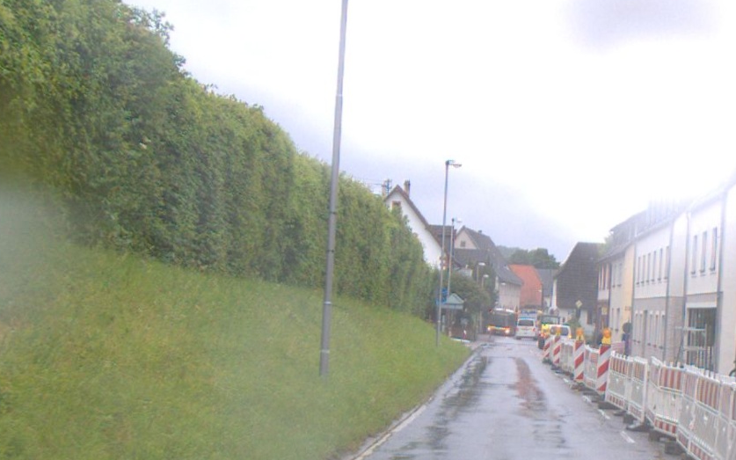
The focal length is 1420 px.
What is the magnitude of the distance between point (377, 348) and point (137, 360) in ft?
69.5

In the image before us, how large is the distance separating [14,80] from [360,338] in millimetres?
17007

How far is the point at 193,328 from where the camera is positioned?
1642 cm

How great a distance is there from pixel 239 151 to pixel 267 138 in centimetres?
244

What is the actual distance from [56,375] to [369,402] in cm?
1158

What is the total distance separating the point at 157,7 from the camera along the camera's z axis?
2297 centimetres

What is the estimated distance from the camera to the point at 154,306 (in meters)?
16.0

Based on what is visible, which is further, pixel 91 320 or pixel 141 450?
pixel 91 320

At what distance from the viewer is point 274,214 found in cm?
3539

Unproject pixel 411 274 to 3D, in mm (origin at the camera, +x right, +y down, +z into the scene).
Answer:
(2378, 2332, 77737)

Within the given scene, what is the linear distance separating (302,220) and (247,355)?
2065 cm

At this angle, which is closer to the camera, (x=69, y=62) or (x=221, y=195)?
(x=69, y=62)

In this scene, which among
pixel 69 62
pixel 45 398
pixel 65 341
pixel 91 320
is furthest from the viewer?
pixel 69 62

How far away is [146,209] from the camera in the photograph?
2451cm

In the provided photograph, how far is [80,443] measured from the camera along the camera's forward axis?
971cm

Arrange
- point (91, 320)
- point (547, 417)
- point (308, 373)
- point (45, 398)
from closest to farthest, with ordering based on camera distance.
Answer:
point (45, 398)
point (91, 320)
point (308, 373)
point (547, 417)

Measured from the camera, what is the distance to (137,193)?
24.0 metres

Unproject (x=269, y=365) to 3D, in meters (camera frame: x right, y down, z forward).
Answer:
(-1.27, 1.68, 18.49)

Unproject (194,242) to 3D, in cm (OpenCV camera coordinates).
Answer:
(-327, 24, 2724)

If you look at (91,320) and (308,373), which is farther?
(308,373)

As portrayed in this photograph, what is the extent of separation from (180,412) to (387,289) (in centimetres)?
5307

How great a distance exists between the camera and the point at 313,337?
2619 cm

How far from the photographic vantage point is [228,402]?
1455cm
